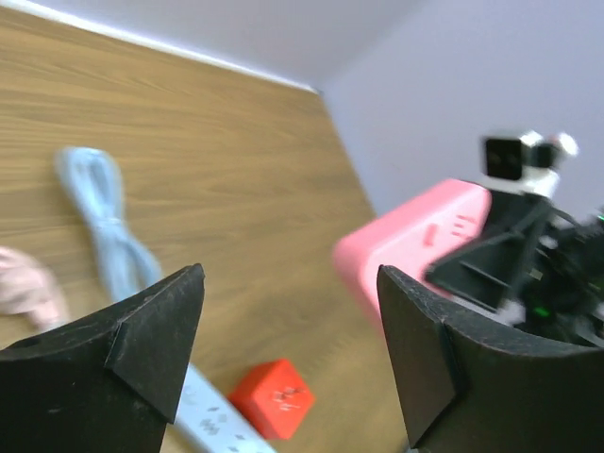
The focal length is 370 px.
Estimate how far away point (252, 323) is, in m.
0.469
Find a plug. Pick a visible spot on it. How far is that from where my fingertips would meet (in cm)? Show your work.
Where the fingertips would meet: at (290, 272), depth ≈ 14.9 cm
Plug: at (274, 397), depth ≈ 37.8 cm
Ahead = object depth − fingertip depth = 37.8 − 14.9 = 22.9 cm
Right of the fingertips ≈ -2.6 cm
Down from the fingertips ≈ 15.4 cm
Distance = √(ahead² + right² + down²) = √(22.9² + (-2.6)² + 15.4²) = 27.7 cm
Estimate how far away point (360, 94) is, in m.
0.863
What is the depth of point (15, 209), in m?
0.331
